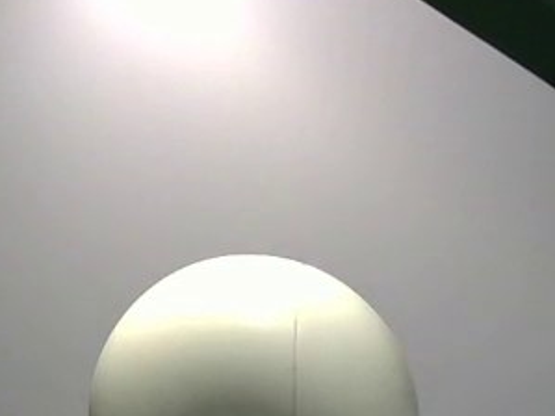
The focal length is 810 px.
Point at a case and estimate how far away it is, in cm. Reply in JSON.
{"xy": [253, 390], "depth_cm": 8.4}
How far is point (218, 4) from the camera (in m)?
0.76
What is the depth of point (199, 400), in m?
0.09
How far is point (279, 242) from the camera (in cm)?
72.7
